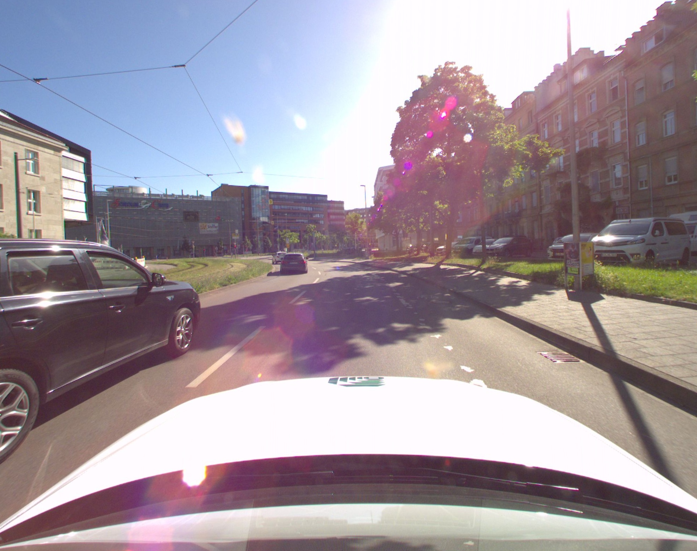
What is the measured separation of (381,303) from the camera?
9.42 m

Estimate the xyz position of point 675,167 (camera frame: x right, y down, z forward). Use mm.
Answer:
(23360, -7647, 23638)

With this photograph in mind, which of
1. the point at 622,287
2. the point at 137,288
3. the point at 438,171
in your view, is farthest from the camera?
the point at 438,171

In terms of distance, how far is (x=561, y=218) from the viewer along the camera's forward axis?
1417 inches

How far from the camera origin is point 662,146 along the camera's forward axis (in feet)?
79.5

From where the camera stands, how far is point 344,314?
7929 millimetres

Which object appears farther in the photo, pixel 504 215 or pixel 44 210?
pixel 504 215

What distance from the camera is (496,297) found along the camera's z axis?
894 centimetres

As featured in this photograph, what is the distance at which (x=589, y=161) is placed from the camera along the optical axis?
1225 inches

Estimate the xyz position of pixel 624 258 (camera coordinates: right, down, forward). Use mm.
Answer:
(9912, -629, 12142)

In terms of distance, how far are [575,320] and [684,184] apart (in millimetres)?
26771

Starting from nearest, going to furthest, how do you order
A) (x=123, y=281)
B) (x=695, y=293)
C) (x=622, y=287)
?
1. (x=123, y=281)
2. (x=695, y=293)
3. (x=622, y=287)

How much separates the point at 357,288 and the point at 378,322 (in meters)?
6.05

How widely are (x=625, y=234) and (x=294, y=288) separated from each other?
12.9m

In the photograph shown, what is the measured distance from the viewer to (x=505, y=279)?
1190 centimetres

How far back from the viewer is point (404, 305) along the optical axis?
353 inches

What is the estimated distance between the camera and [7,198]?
92.5 ft

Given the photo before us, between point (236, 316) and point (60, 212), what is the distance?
1446 inches

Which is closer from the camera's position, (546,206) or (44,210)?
(44,210)

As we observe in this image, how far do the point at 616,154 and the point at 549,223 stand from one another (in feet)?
40.4

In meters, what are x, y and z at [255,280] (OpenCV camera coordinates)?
(-4.69, 0.23, 17.28)

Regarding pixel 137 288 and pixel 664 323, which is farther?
pixel 664 323

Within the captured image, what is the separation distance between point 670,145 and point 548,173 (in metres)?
15.2
